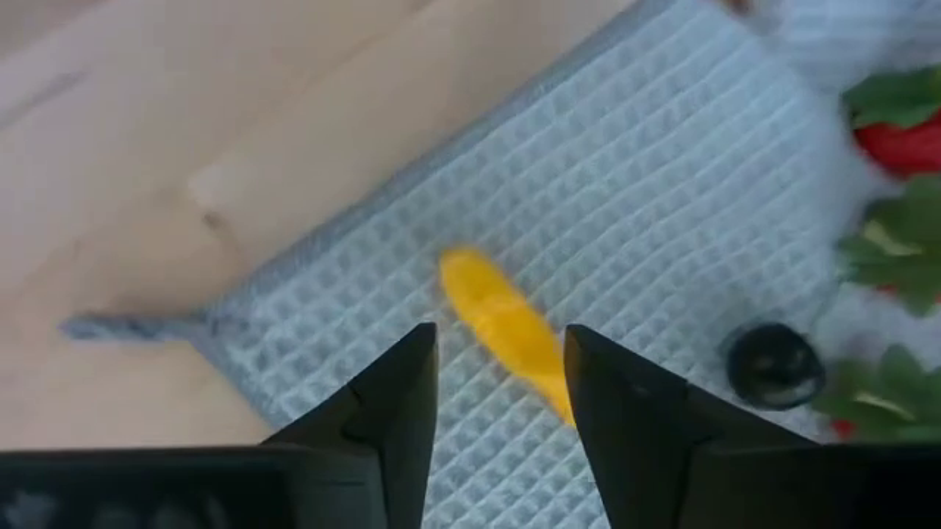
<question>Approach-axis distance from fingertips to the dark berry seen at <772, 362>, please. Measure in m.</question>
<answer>Approximately 0.022 meters.</answer>
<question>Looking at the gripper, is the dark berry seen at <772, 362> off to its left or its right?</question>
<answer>Right.</answer>
